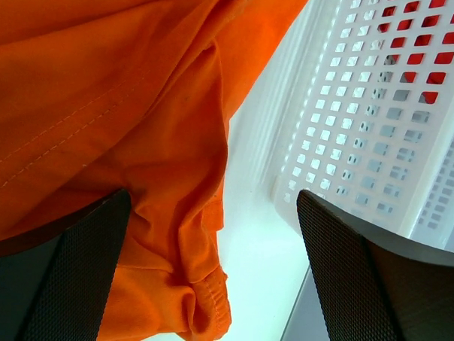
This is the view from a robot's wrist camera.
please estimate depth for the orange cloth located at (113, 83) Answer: approximately 12.8 centimetres
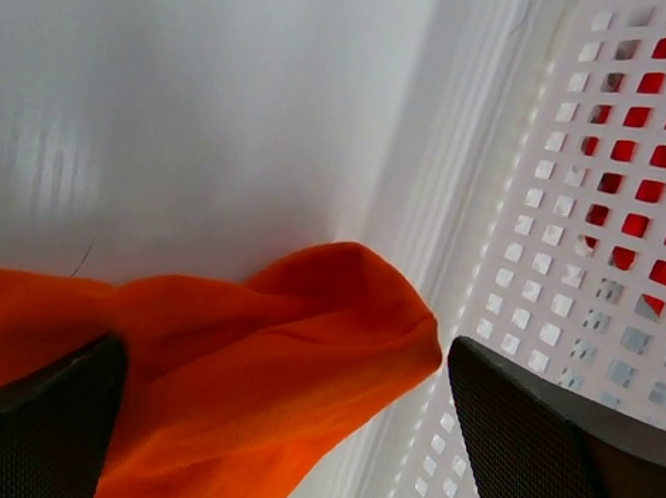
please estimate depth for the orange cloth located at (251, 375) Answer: approximately 15.1 centimetres
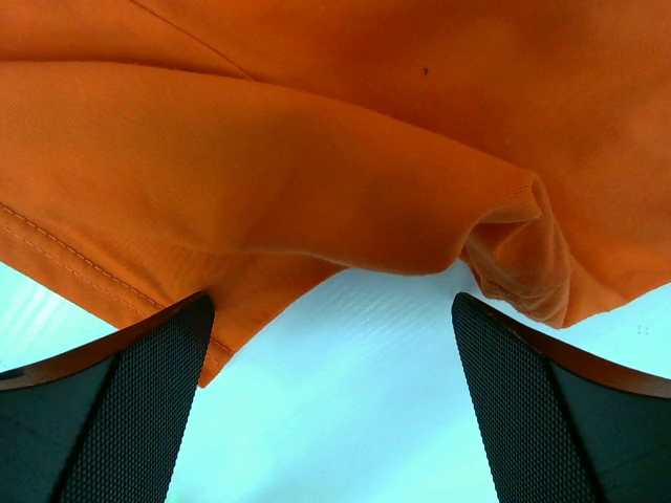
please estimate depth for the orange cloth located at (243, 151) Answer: approximately 10.6 centimetres
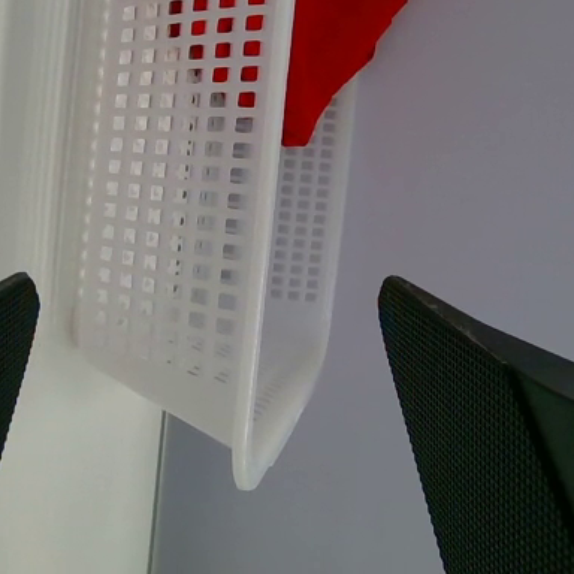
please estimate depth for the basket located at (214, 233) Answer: approximately 24.2 centimetres
